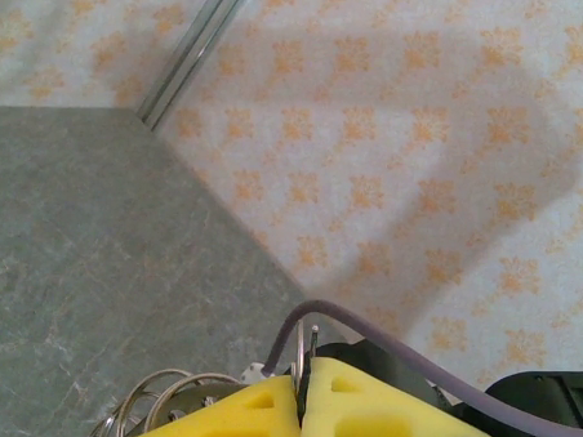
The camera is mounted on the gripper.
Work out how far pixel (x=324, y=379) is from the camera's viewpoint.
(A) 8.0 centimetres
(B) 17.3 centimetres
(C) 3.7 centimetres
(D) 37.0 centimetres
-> A
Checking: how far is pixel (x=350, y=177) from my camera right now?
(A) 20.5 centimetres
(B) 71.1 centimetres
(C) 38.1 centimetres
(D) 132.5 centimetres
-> B
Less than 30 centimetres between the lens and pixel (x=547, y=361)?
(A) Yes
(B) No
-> B
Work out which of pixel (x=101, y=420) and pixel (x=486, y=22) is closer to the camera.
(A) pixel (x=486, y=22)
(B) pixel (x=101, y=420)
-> B
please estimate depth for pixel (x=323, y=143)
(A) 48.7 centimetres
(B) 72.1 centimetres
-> B
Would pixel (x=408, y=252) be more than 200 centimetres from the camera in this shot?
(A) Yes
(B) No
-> B
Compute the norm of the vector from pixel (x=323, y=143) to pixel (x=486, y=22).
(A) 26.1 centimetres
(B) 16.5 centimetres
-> A
